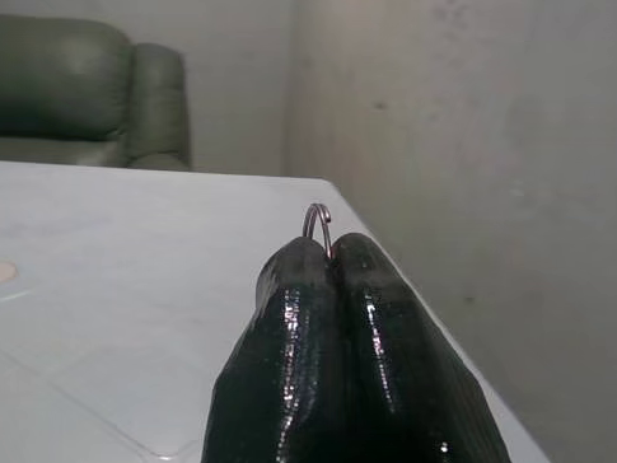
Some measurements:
Depth reading at the surface at (155, 256)?
Approx. 49.2 centimetres

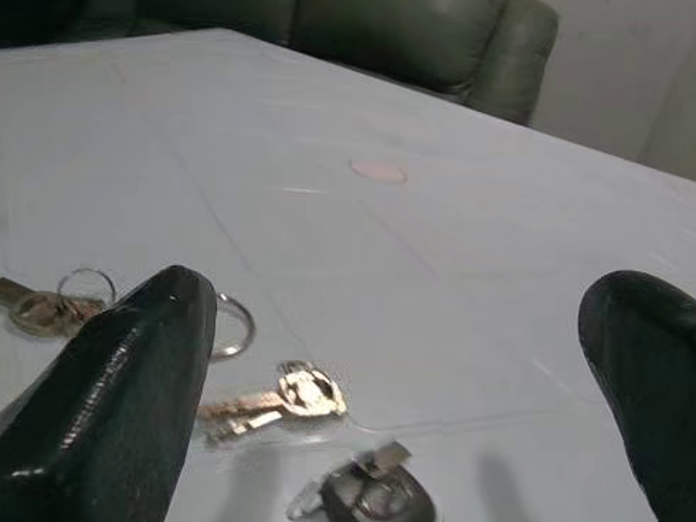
Depth reading at the black-headed key at (379, 500)?
Approx. 17.6 centimetres

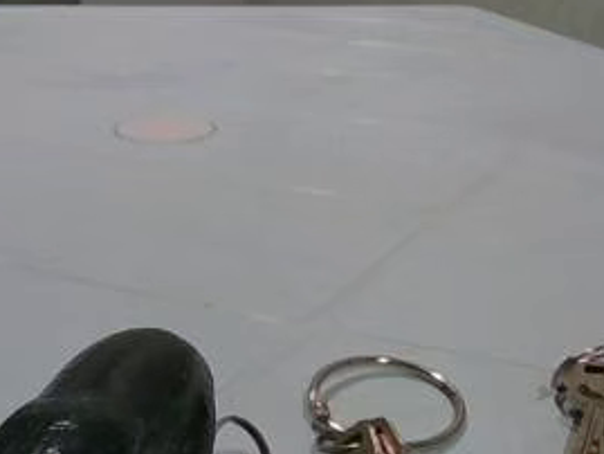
Depth reading at the surface at (501, 156)?
Approx. 45.1 centimetres

